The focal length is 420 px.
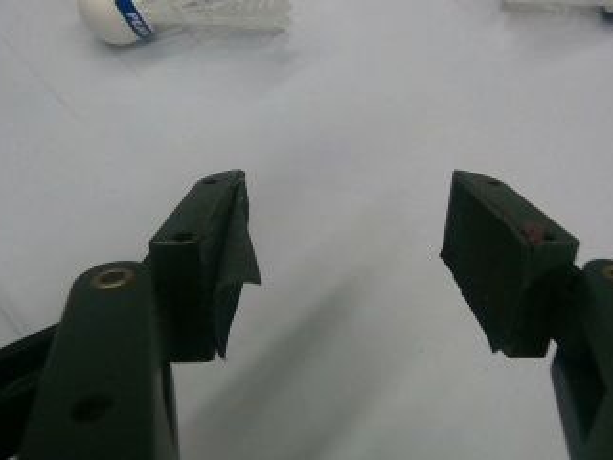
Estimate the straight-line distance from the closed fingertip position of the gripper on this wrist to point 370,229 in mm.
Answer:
53

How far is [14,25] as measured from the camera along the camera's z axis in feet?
0.60

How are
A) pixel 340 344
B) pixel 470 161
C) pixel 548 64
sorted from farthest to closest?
pixel 548 64 → pixel 470 161 → pixel 340 344

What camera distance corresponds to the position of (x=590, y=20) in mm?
215

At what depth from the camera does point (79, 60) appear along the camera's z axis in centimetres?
17.8

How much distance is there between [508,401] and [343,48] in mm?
162

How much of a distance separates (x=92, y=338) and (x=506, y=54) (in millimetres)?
215

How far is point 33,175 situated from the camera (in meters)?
0.16

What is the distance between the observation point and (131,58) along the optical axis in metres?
0.18

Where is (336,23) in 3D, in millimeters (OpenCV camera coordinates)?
(15, -99, 199)

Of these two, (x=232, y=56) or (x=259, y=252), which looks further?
(x=232, y=56)

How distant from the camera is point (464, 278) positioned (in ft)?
0.33

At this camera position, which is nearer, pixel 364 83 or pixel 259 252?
pixel 259 252

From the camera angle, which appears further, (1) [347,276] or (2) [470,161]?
(2) [470,161]

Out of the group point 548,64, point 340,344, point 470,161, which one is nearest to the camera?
point 340,344

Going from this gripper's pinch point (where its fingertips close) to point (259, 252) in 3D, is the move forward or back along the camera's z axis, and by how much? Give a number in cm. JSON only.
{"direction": "forward", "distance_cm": 4.4}

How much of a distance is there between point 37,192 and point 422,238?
14.3 centimetres

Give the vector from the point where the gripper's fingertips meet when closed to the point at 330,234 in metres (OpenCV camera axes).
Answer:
(-0.001, 0.006, 0.049)

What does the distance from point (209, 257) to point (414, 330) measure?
9.0 centimetres

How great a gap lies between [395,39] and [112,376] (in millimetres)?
192

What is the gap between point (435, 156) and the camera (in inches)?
6.83

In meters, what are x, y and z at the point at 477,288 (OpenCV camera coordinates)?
(0.040, 0.014, 0.094)

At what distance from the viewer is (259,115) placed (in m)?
0.17

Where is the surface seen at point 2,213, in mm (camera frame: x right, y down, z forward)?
(-106, -6, 150)

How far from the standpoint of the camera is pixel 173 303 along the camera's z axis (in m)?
0.08

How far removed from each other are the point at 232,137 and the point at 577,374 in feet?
0.46

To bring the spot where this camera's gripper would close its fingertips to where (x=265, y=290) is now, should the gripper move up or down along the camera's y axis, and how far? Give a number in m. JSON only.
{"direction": "down", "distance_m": 0.026}
